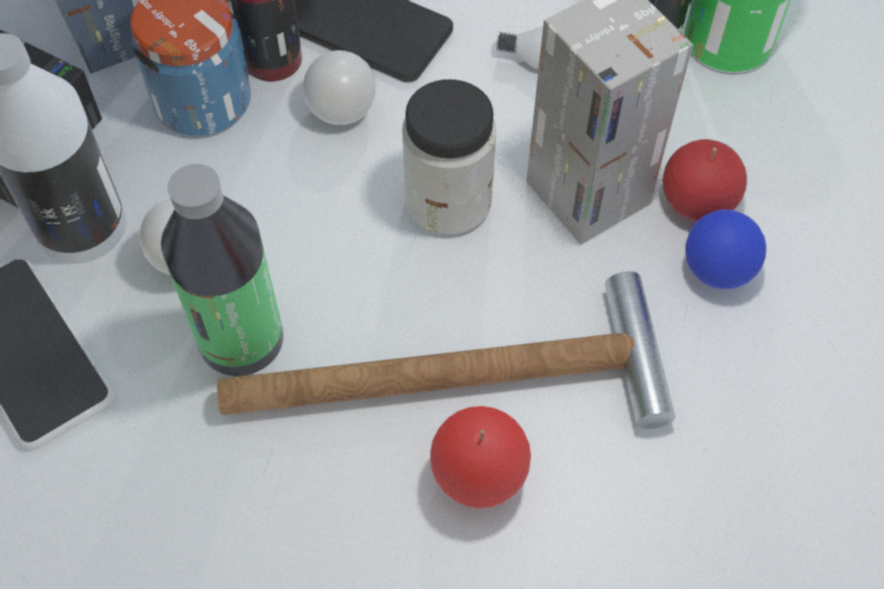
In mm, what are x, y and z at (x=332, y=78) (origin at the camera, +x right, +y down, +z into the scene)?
(-82, -162, 897)

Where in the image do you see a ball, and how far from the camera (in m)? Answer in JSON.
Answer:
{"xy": [339, 87], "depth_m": 0.897}

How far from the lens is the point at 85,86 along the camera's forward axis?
0.90 m

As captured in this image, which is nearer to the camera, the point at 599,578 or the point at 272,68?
the point at 599,578

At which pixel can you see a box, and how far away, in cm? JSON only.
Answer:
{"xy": [603, 110], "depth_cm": 75.3}

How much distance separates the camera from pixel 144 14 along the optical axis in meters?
0.87

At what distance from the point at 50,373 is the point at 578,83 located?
1.344 feet

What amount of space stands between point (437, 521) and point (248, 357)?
17.0 centimetres

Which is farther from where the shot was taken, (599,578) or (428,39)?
(428,39)

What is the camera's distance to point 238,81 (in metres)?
0.91

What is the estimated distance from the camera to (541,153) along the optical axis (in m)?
0.86

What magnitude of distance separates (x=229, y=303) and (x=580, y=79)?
263mm

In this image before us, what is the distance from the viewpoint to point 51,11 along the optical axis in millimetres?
1002

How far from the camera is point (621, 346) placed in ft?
2.67

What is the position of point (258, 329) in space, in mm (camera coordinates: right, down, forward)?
(-122, 23, 790)

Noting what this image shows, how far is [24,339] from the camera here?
0.84 metres

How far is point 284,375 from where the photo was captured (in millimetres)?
806

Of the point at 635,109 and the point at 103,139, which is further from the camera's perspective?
the point at 103,139

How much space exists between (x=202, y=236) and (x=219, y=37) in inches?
8.77
